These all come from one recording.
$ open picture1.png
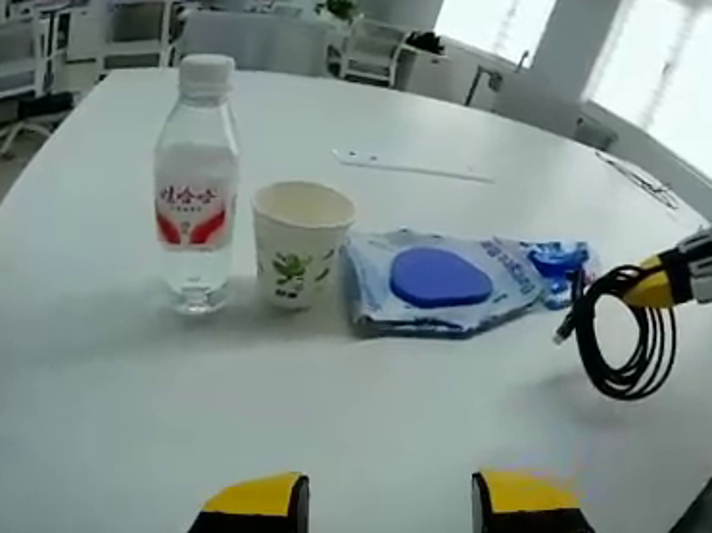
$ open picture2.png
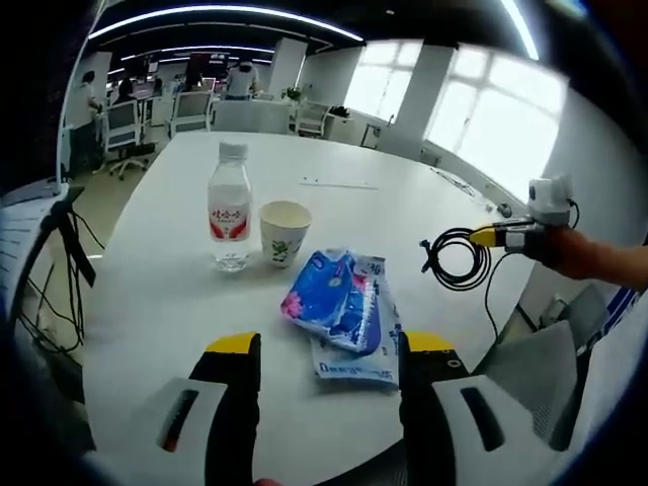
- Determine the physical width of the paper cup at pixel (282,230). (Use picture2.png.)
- 6.1cm
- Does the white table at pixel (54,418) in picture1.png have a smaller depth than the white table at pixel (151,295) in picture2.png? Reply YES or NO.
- YES
